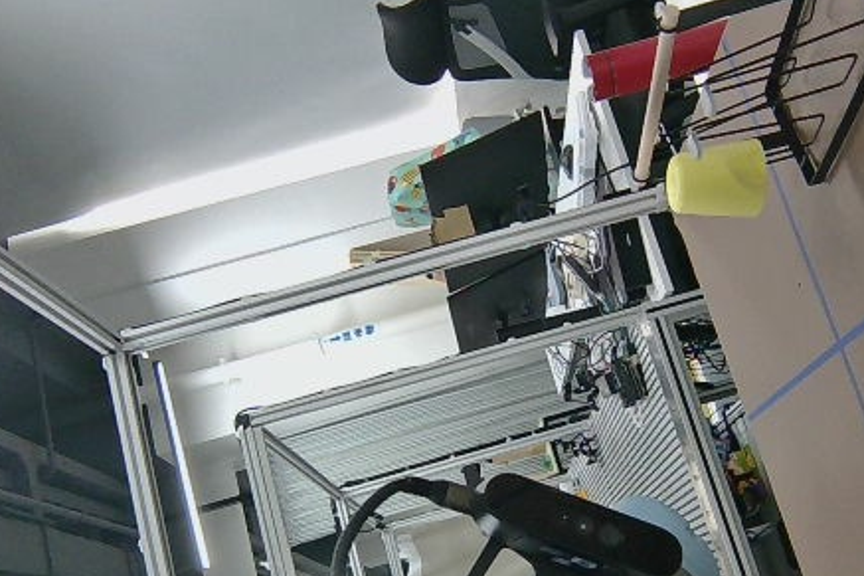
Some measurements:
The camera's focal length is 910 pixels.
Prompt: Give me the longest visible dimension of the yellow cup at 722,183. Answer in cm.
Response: 9.7 cm

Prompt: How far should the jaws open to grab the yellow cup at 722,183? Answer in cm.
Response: 6.6 cm

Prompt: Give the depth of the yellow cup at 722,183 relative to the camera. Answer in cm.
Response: 88.4 cm

